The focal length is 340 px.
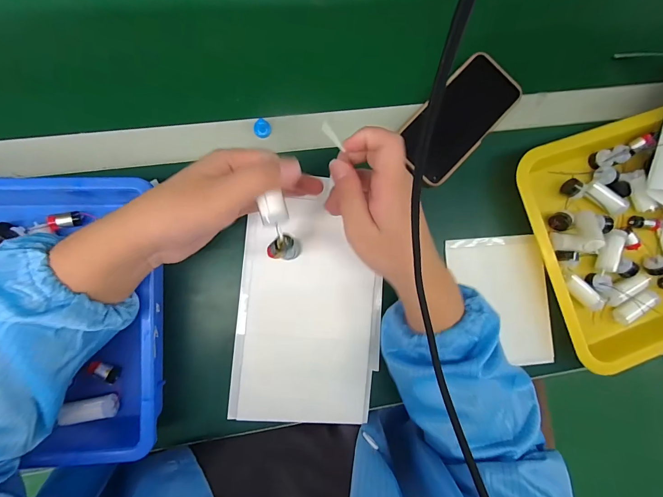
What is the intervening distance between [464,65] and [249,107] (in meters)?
0.33

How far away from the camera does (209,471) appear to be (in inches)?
11.77

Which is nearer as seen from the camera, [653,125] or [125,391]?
[125,391]

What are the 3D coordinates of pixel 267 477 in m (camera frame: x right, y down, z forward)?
(-0.054, 0.194, 0.289)

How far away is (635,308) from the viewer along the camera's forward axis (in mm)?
391

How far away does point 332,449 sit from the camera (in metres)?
0.33

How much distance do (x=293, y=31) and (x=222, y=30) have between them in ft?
0.32

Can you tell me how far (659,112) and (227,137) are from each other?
1.650ft

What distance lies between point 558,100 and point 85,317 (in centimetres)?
54.5

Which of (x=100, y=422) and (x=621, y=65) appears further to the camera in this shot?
(x=621, y=65)

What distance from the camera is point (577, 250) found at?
38.8 centimetres

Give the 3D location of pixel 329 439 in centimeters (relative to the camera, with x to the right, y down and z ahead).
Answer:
(-0.3, 19.2, 34.6)

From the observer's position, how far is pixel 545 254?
0.38 meters

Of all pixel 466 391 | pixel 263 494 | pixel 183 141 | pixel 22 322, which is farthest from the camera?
pixel 183 141

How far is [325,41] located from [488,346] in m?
0.45

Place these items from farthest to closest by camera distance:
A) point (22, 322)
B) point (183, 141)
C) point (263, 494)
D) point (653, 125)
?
point (653, 125) > point (183, 141) > point (263, 494) > point (22, 322)

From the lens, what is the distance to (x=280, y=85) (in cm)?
53.1

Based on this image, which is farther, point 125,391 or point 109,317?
point 125,391

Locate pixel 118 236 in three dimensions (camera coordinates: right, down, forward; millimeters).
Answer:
(-145, -9, 227)

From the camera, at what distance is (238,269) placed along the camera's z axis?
36.3 cm

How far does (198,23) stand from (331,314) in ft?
1.41

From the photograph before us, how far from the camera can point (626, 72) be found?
1.464 feet

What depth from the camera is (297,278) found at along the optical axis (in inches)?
14.90
